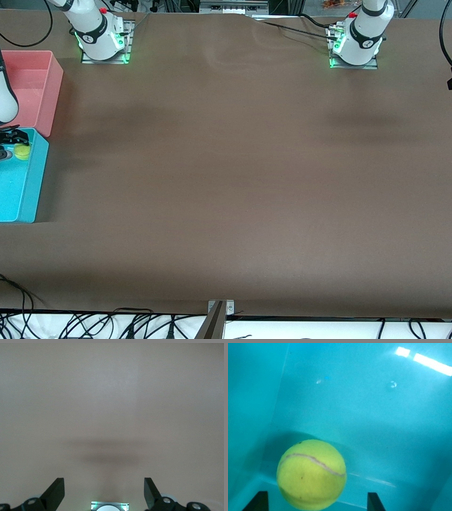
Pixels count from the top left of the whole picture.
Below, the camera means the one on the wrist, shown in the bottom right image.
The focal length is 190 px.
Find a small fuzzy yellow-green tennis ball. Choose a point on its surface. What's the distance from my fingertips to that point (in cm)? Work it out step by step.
Where the fingertips would meet: at (319, 498), depth ≈ 16.4 cm
Small fuzzy yellow-green tennis ball: at (311, 474), depth ≈ 15.9 cm
Ahead = object depth − fingertip depth = 15.9 − 16.4 = -0.5 cm
Right of the fingertips ≈ -0.6 cm
Down from the fingertips ≈ -2.2 cm
Total distance = √(ahead² + right² + down²) = √((-0.5)² + (-0.6)² + (-2.2)²) = 2.3 cm
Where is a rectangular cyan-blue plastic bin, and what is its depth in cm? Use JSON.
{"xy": [379, 375], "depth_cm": 18.7}
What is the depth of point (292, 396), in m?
0.192
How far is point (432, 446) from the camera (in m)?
0.210
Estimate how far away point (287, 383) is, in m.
0.188
